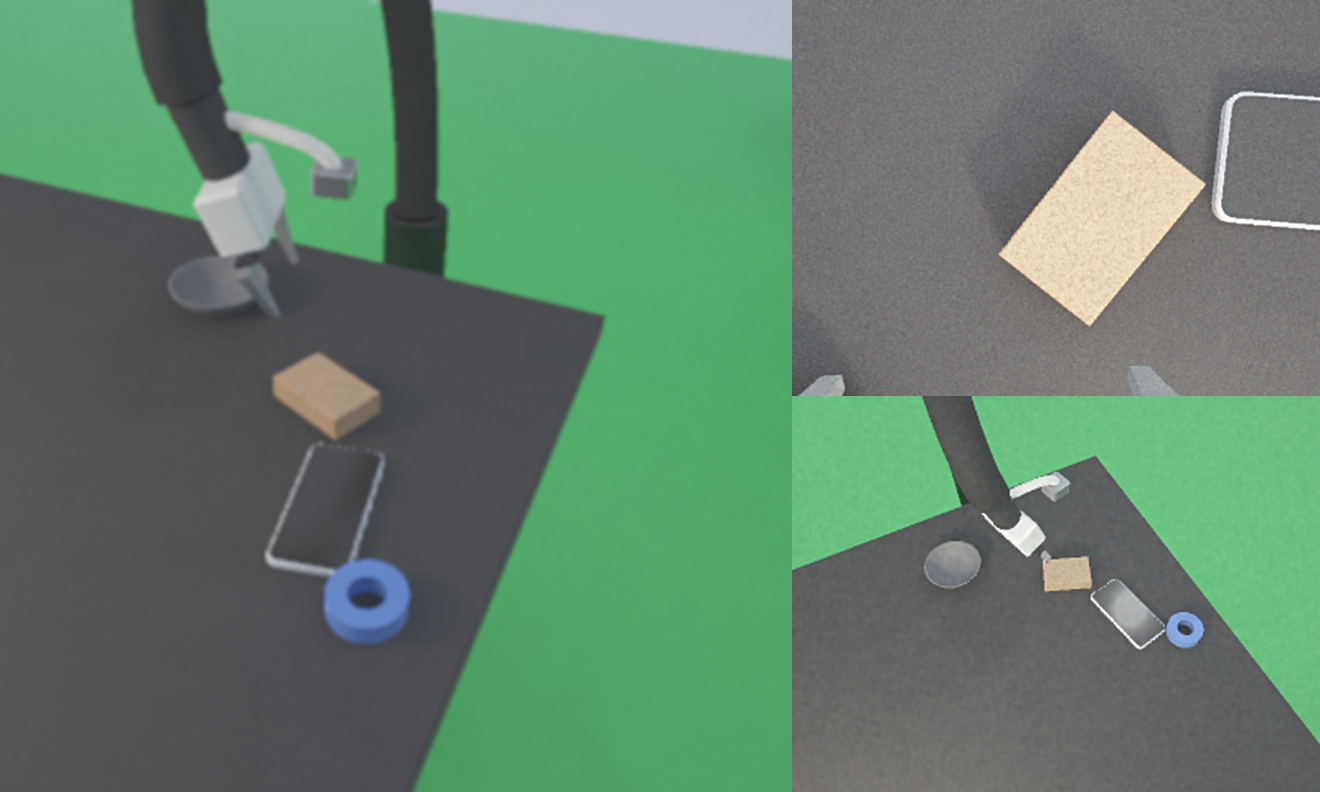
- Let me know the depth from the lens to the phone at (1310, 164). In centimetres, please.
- 21.9 cm
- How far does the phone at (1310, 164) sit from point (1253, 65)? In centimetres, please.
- 6.3 cm
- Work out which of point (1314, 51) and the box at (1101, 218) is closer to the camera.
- The box at (1101, 218)
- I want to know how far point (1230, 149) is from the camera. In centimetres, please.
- 21.6 cm
